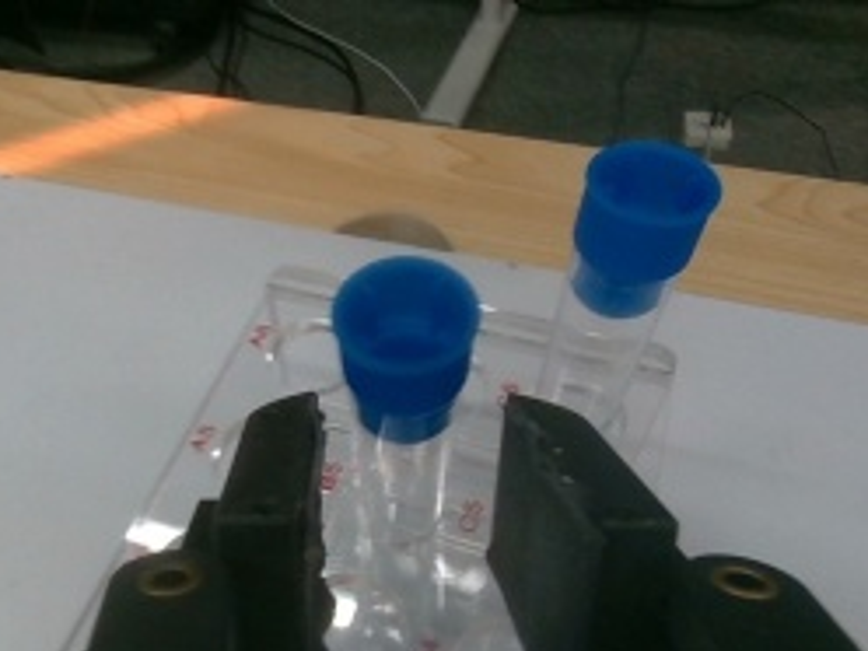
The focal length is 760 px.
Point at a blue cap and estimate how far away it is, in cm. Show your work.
Pixel: (404, 309)
Opposite edges: (341, 350), (470, 350)
Size in pixels = 470 - 341 = 129 px
Actual size ≈ 1.2 cm
Distance from the camera = focal length · actual size / size in pixels = 760 · 1.2 / 129 = 7.1 cm
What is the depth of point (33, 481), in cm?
21.6
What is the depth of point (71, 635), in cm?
18.8
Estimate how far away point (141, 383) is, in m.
0.234
